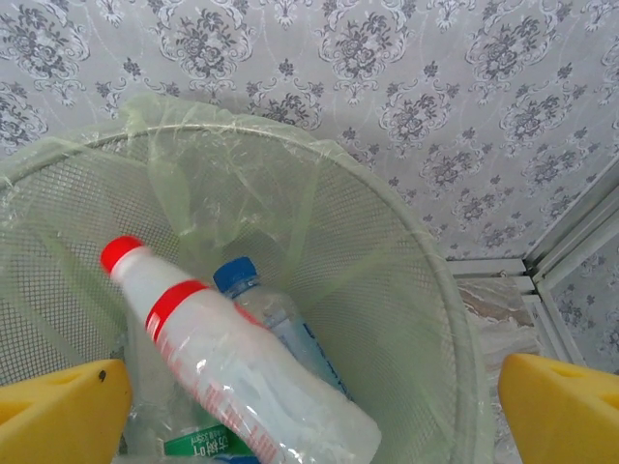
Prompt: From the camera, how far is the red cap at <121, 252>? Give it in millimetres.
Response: 244 mm.

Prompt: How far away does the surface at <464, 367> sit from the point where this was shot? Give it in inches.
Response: 5.8 in.

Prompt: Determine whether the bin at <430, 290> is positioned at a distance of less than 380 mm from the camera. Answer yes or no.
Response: Yes.

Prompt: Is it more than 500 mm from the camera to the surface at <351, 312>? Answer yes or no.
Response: No.

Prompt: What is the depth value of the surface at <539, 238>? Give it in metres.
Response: 0.522 m.

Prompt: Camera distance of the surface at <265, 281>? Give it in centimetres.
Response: 33.9 cm.

